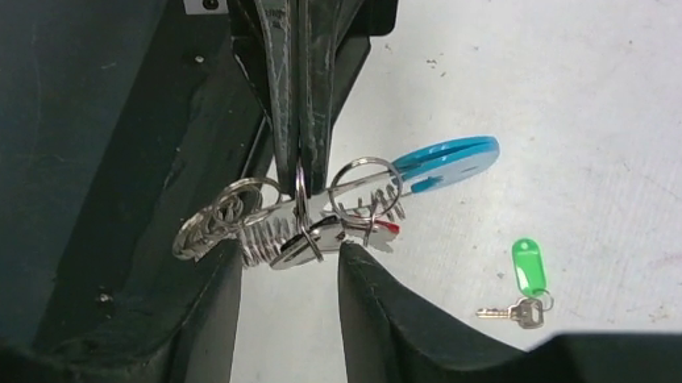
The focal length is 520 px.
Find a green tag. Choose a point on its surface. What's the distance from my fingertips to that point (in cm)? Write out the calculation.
Where the fingertips would meet: at (288, 255), depth: about 14.9 cm
Green tag: at (528, 263), depth: about 43.5 cm
Ahead = object depth - fingertip depth = 43.5 - 14.9 = 28.6 cm
Right of the fingertips: about 19.7 cm
Down from the fingertips: about 4.3 cm
Straight-line distance = sqrt(ahead^2 + right^2 + down^2) = sqrt(28.6^2 + 19.7^2 + 4.3^2) = 35.0 cm
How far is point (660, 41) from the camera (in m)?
0.455
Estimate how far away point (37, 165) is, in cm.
51.0
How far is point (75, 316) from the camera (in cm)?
47.8
